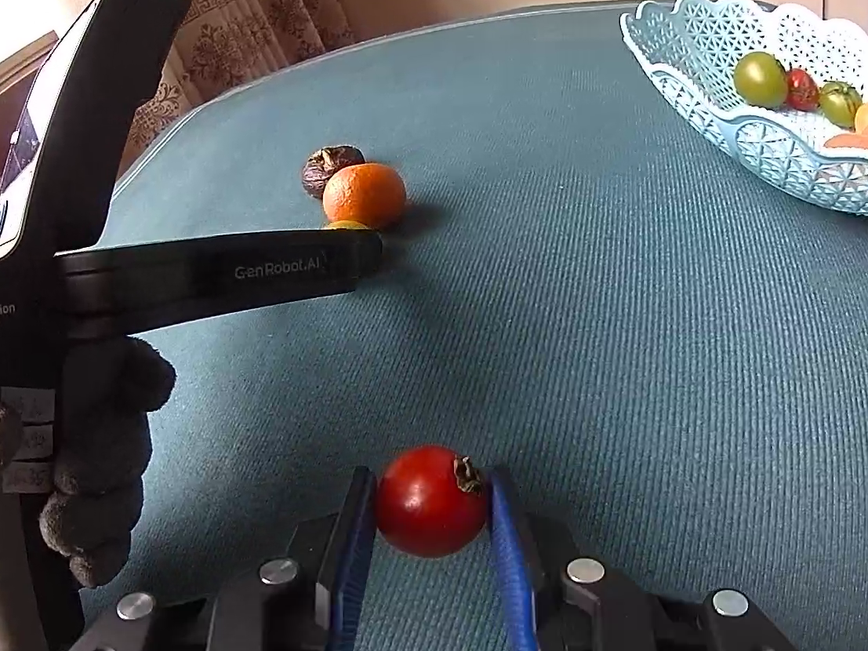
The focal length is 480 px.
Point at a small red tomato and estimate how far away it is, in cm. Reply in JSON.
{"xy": [429, 499], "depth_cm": 10.5}
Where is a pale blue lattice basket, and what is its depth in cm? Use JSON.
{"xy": [686, 42], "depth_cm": 21.0}
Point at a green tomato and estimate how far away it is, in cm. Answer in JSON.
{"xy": [760, 81], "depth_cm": 18.6}
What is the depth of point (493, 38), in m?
0.39
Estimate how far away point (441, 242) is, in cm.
21.5
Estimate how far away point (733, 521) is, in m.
0.11
